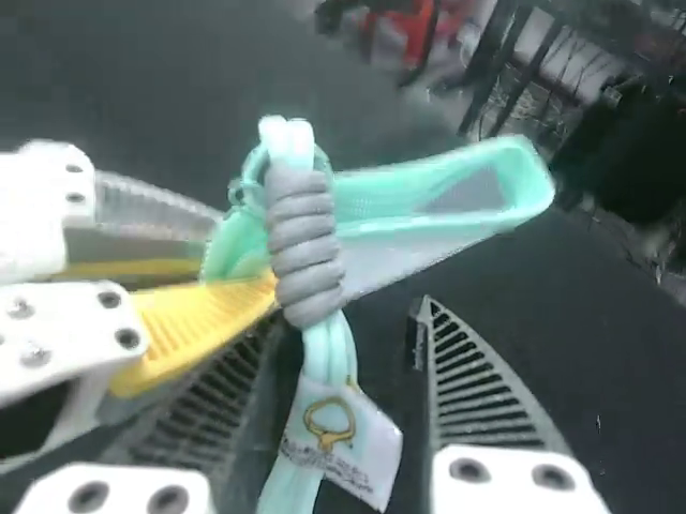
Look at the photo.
Need to know the nearer one: point (481,407) or point (624,178). Answer: That would be point (481,407).
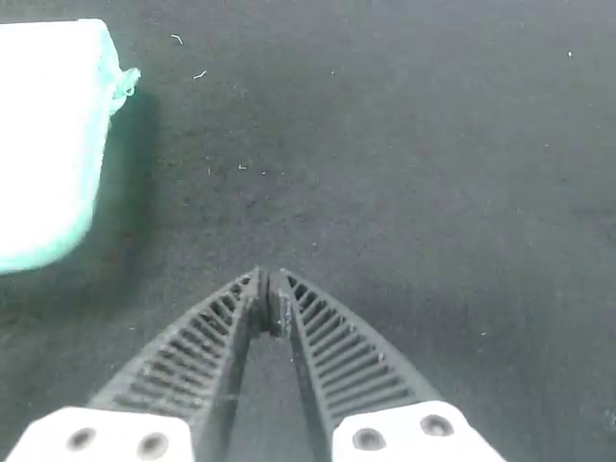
Need to know the nearer one: point (18,439) or point (391,62). Answer: That would be point (18,439).
